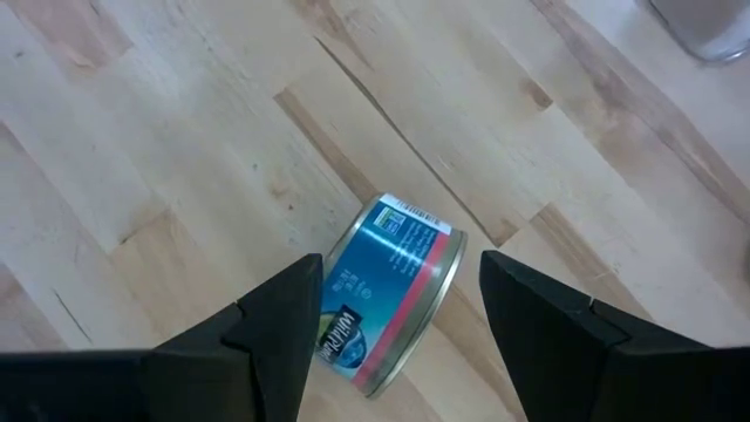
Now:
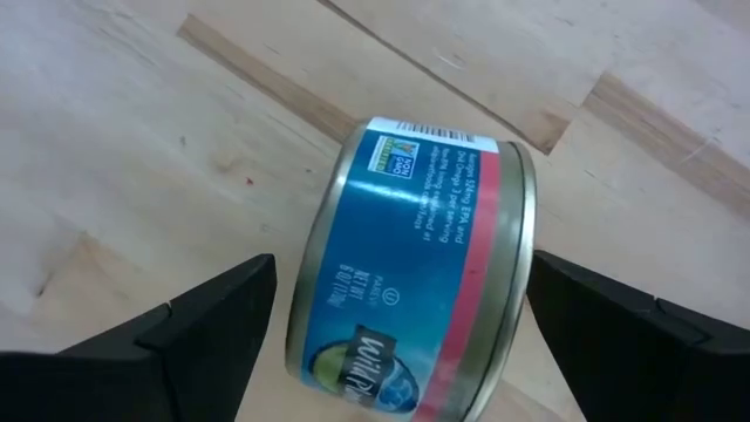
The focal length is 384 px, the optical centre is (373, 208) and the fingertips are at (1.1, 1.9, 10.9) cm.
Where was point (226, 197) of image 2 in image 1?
[271, 213]
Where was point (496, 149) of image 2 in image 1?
[449, 233]
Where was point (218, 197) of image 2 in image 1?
[266, 211]
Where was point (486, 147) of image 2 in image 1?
[444, 230]
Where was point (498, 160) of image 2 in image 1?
[447, 239]
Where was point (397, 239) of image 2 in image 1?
[377, 264]
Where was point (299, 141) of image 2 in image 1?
[332, 190]
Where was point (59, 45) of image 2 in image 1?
[196, 84]
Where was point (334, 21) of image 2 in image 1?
[379, 120]
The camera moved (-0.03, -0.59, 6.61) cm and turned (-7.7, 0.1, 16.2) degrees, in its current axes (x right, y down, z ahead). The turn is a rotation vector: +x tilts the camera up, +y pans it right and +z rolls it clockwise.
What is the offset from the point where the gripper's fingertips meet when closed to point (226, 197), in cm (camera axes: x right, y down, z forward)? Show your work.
In image 1: (271, 213)
Lens distortion: small
With the camera's turn undone = (271, 213) rotated by (7.7, -0.1, -16.2) degrees = (268, 190)
Parallax in x = 268 - 226 = 42 px
Pixels from centre = 268 - 373 = -105 px
Depth = (focal length * move right - pixels from centre * move ahead) / parallax = (384 * (-0.03) - (-105) * 6.61) / 42 = (-11.52 - (-694.05)) / 42 = 682.53 / 42 = 16.3 cm
Right of the camera = (x - centre x) * depth / focal length = (226 - 373) * 16.3 / 384 = -6.2 cm
Down from the camera = (y - centre y) * depth / focal length = (197 - 208) * 16.3 / 384 = -0.5 cm
Offset = (right, down, depth) - fingertips = (-6.2, -0.5, 16.3) - (1.1, 1.9, 10.9) = (-7.3, -2.4, 5.4) cm
Between the fingers? no
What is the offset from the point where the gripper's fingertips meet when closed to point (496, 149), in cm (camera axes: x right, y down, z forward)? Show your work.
In image 1: (449, 233)
Lens distortion: small
With the camera's turn undone = (449, 233) rotated by (7.7, -0.1, -16.2) degrees = (445, 160)
Parallax in x = 445 - 496 = -51 px
Pixels from centre = 445 - 373 = 72 px
Depth = (focal length * move right - pixels from centre * move ahead) / parallax = (384 * (-0.03) - 72 * 6.61) / (-51) = (-11.52 - 475.92) / (-51) = -487.44 / (-51) = 9.6 cm
Right of the camera = (x - centre x) * depth / focal length = (496 - 373) * 9.6 / 384 = 3.1 cm
Down from the camera = (y - centre y) * depth / focal length = (149 - 208) * 9.6 / 384 = -1.5 cm
Offset = (right, down, depth) - fingertips = (3.1, -1.5, 9.6) - (1.1, 1.9, 10.9) = (2.0, -3.4, -1.3) cm
Between the fingers? no
